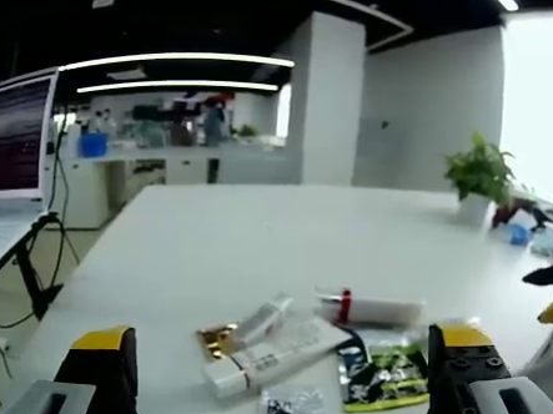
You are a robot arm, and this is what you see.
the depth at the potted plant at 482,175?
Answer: approx. 0.816 m
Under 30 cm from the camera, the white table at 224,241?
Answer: no
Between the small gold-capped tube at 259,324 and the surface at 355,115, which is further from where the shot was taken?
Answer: the surface at 355,115
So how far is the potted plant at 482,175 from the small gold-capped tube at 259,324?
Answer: approx. 1.025 m
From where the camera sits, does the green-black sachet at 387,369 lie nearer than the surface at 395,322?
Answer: yes
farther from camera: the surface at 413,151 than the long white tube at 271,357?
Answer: yes
